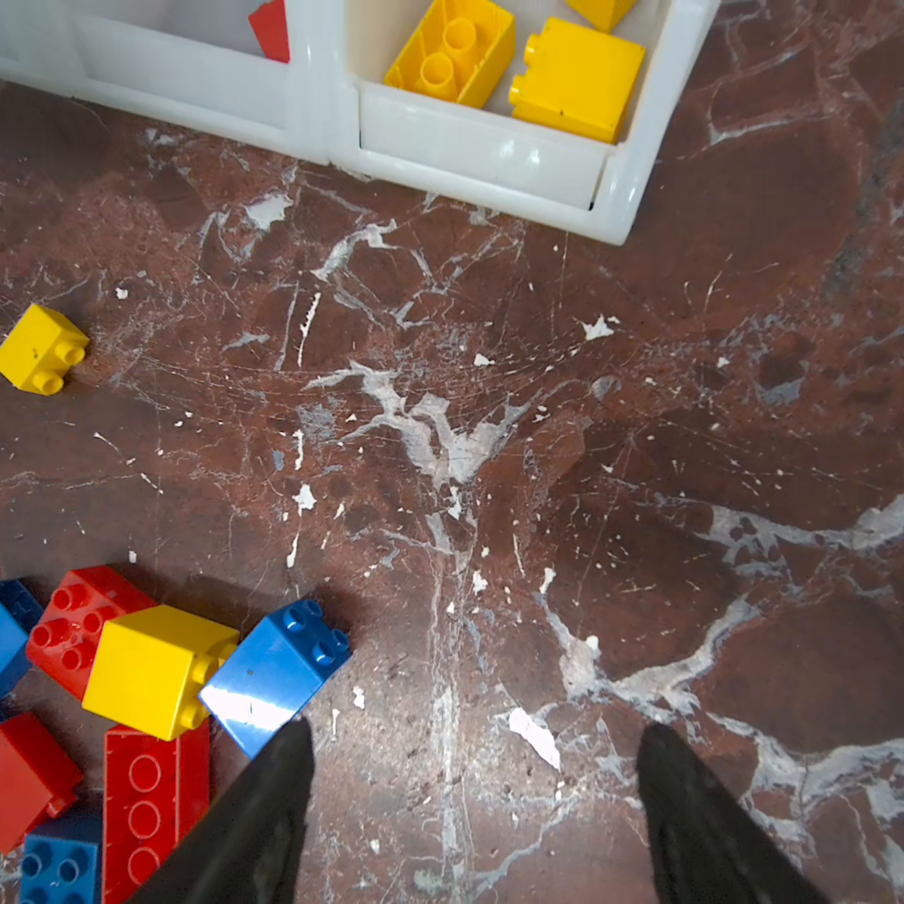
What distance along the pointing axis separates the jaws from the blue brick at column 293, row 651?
7.5 cm
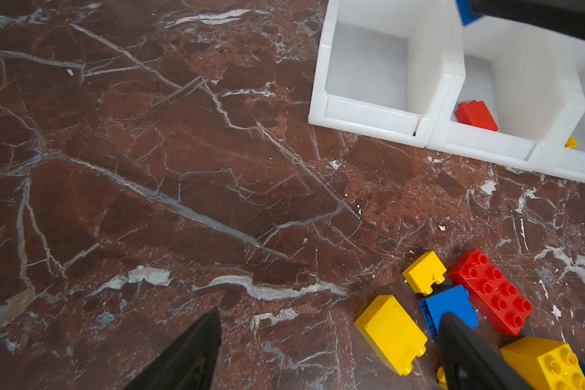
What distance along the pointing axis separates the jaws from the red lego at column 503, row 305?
9.1 cm
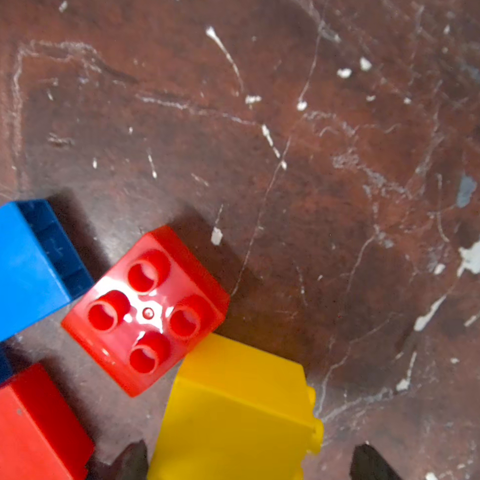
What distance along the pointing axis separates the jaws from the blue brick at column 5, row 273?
2.8 cm
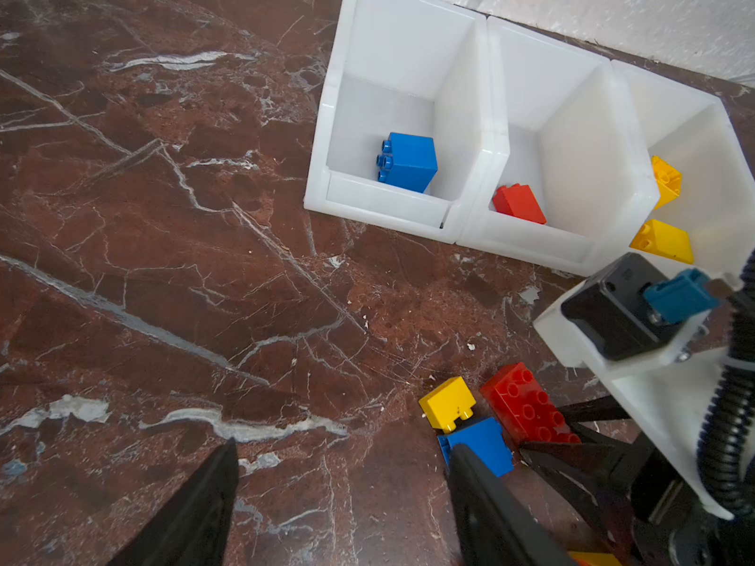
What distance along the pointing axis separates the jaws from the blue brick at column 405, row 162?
20.7 cm
